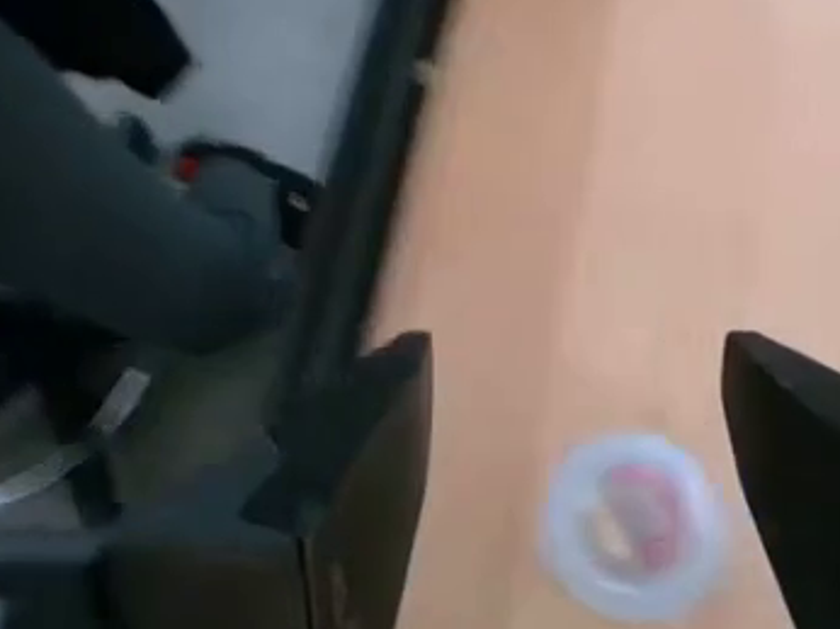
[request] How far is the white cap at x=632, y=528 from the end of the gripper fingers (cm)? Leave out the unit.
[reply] 9.7
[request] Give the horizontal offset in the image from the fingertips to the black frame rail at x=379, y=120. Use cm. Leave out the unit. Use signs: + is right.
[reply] -5.1
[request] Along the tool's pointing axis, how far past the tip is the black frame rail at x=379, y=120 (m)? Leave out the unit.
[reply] 0.141
